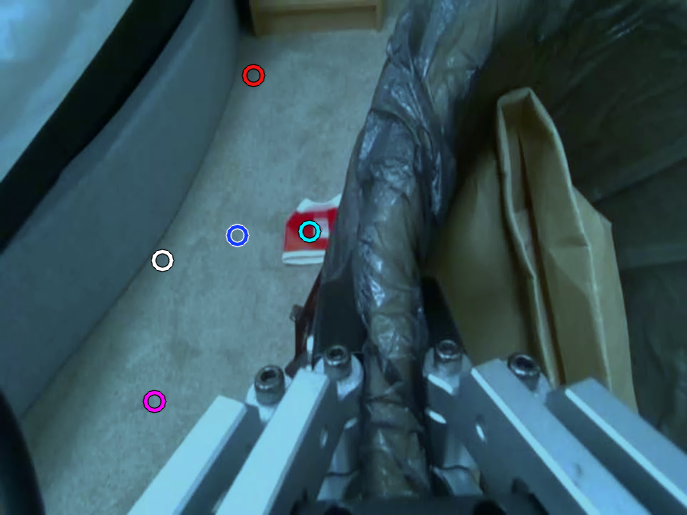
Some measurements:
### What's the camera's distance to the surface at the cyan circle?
approx. 65.4 cm

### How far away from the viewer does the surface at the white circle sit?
approx. 70.5 cm

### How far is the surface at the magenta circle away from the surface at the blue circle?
approx. 27.3 cm

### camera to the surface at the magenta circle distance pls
approx. 56.8 cm

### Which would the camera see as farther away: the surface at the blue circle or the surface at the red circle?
the surface at the red circle

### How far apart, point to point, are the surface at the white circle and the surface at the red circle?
approx. 50.4 cm

